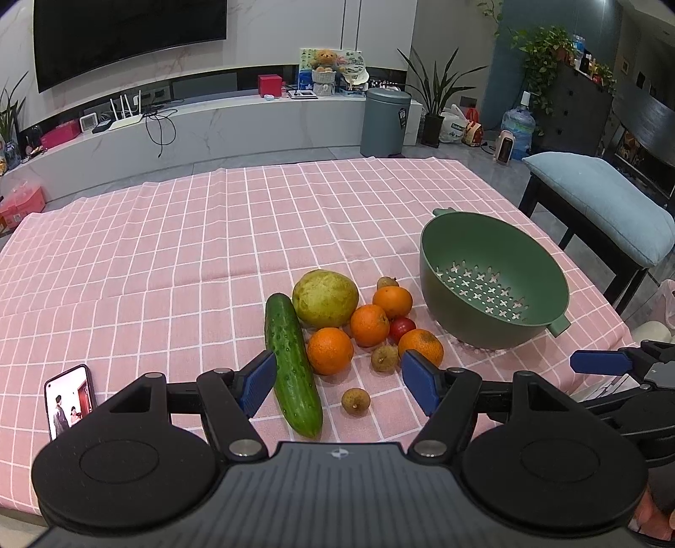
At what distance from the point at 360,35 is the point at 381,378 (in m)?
2.08

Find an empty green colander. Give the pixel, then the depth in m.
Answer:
(494, 287), 0.418 m

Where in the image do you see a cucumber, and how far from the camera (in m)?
[293, 367], 0.273 m

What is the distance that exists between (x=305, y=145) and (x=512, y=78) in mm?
1947

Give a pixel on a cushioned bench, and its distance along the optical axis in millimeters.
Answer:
[603,202], 516 millimeters

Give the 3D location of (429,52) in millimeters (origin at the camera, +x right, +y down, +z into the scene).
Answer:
(635, -1618, 1729)

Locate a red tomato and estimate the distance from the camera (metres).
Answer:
[402,328], 0.333 metres

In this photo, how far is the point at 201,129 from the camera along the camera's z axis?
1.46m

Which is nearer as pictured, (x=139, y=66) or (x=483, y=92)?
(x=139, y=66)

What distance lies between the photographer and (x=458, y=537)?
0.04m

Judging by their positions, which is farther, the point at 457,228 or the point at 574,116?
the point at 574,116

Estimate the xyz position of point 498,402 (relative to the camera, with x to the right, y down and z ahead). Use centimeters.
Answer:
(5.1, 3.9, 8.7)

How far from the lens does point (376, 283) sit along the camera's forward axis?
1.269ft

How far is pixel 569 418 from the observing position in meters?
0.06

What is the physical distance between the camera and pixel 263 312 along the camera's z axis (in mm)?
360

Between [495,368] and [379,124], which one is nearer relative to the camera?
[495,368]

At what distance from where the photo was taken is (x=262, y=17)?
4.268 feet

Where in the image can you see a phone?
[70, 401]

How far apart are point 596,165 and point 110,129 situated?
2186 millimetres

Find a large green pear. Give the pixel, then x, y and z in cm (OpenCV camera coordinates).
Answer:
(326, 298), at (-1.3, 1.7, 31.3)

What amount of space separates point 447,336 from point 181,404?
12.72 inches

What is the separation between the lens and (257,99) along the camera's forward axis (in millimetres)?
1535

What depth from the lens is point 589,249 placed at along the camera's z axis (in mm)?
1307
